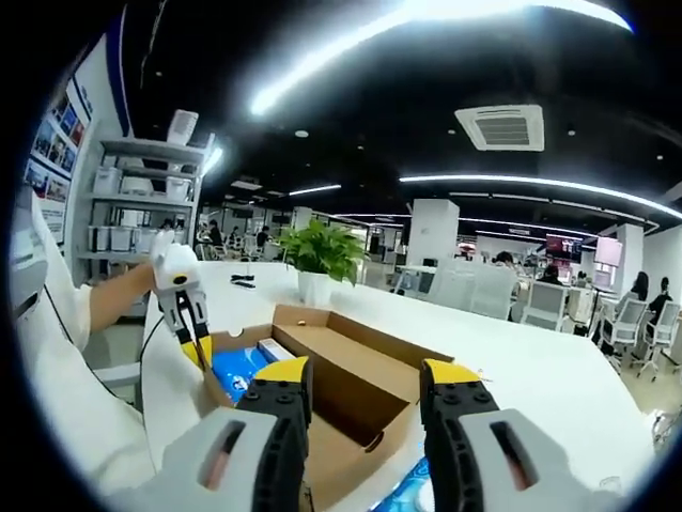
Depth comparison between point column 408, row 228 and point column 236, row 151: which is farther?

point column 408, row 228

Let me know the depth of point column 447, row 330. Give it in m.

0.69

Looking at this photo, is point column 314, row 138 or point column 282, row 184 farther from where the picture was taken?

point column 282, row 184

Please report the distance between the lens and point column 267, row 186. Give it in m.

5.35

